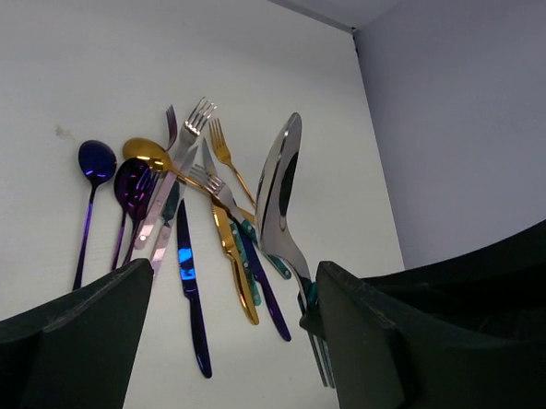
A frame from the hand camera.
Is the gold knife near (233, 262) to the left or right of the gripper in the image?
Left
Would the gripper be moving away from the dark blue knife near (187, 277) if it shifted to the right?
Yes
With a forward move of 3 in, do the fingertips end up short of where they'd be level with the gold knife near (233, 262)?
Yes
